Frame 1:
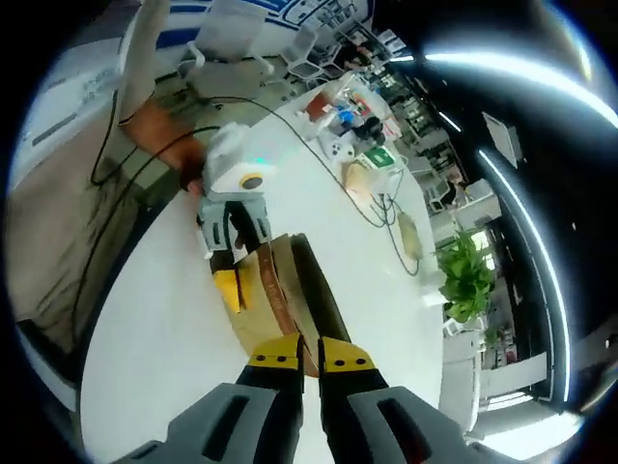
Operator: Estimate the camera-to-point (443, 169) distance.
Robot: 474.7 cm
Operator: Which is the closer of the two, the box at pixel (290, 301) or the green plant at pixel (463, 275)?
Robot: The box
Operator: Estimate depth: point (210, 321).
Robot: 22.5 cm
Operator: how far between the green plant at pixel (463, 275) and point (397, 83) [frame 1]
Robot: 600.3 cm
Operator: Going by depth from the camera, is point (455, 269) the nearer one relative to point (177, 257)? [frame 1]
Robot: No
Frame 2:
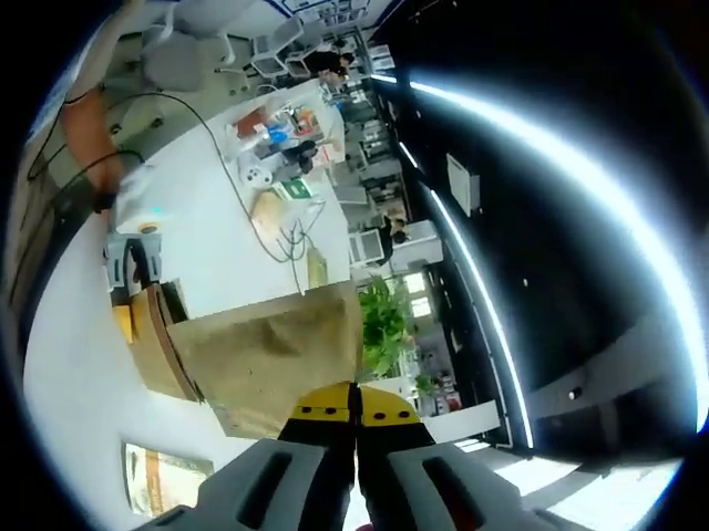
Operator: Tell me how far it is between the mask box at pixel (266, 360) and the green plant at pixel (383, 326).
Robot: 70.6 cm
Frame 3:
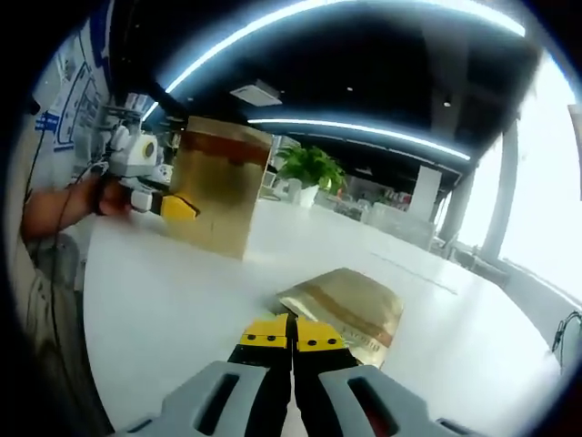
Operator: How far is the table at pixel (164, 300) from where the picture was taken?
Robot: 12.7 cm
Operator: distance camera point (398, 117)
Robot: 290.0 cm
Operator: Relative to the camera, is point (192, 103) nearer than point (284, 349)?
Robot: No
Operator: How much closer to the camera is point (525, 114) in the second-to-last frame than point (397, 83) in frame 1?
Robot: 264.5 cm
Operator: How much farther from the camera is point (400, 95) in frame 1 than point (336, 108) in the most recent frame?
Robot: 98.3 cm
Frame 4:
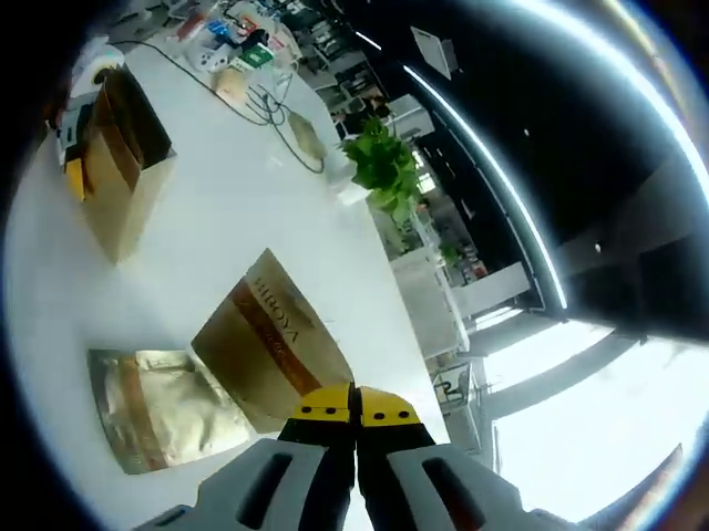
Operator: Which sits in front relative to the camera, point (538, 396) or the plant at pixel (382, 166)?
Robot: The plant at pixel (382, 166)
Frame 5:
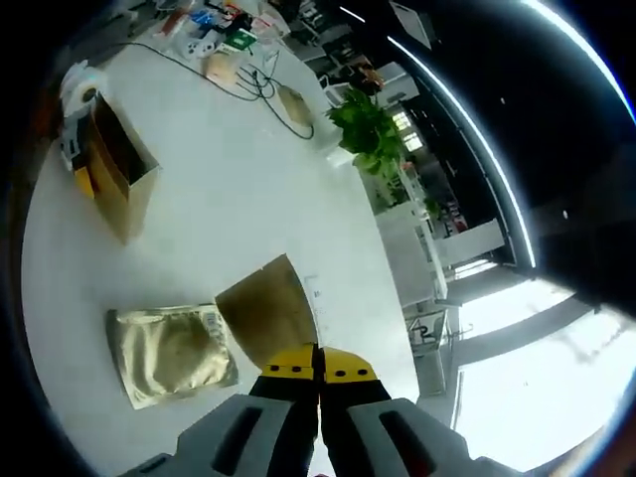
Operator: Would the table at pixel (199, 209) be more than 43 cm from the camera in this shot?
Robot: No
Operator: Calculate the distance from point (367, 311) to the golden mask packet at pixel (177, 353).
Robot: 57.1 cm
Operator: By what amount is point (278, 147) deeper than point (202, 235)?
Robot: 25.9 cm
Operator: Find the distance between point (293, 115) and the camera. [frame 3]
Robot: 425.2 cm
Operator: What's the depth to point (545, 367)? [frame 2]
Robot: 249.4 cm
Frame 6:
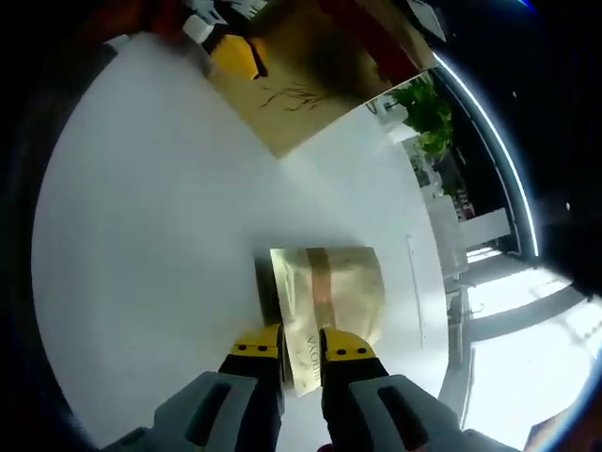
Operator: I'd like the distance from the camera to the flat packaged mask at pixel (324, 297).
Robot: 15.7 cm
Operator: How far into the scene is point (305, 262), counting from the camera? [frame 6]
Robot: 15.1 cm
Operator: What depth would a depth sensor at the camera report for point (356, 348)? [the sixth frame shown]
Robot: 8.1 cm
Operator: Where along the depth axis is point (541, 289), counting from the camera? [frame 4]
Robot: 378.0 cm
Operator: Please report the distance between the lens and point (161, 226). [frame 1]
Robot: 21.8 cm
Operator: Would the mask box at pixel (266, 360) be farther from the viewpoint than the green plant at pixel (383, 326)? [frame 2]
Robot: No
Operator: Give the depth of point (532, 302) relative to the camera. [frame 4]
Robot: 433.1 cm
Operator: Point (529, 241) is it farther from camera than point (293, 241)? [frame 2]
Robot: Yes
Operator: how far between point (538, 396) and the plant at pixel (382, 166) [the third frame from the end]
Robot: 225.6 cm
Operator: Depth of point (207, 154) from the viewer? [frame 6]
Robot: 13.0 cm
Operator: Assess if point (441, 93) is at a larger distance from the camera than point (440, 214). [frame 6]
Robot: Yes
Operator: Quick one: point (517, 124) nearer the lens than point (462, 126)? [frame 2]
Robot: Yes
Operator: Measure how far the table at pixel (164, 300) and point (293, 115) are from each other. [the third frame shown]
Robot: 496.2 cm
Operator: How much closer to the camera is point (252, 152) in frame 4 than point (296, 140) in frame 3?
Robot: 498.7 cm
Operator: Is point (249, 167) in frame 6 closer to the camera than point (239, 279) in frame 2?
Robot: Yes
